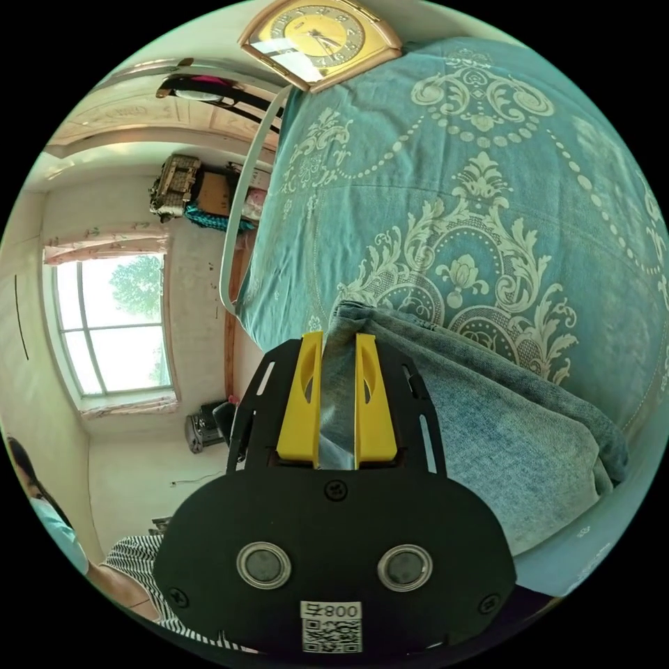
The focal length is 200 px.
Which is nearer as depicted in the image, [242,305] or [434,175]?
[434,175]

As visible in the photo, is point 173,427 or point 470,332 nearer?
point 470,332

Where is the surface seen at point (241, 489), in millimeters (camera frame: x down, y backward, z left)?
(43, -42, 26)

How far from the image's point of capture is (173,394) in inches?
114.60

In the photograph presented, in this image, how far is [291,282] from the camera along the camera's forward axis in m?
0.452

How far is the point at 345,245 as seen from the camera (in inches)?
12.72

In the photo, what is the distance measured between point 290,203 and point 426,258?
0.416 meters

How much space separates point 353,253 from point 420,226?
4.78 inches

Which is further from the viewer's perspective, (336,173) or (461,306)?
(336,173)

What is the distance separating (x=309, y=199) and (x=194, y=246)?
2664 mm

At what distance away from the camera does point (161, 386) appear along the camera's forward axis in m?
2.768

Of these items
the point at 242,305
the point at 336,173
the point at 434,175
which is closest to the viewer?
the point at 434,175

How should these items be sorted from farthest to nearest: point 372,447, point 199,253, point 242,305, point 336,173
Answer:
point 199,253, point 242,305, point 336,173, point 372,447

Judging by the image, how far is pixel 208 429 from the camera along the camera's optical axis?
9.971 feet

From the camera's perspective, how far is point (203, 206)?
1.429 metres

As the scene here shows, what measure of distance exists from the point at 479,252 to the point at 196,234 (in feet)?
9.907

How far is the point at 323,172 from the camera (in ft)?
1.136

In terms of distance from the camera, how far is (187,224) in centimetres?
186.7

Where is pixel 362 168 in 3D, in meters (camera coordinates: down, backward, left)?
(-0.309, -0.273, -0.052)

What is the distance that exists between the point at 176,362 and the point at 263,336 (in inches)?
126.17

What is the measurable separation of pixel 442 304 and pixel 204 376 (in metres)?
3.869

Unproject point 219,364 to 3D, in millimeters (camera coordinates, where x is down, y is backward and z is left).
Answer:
(456, -3183, 2083)

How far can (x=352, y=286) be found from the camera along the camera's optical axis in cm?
31.8
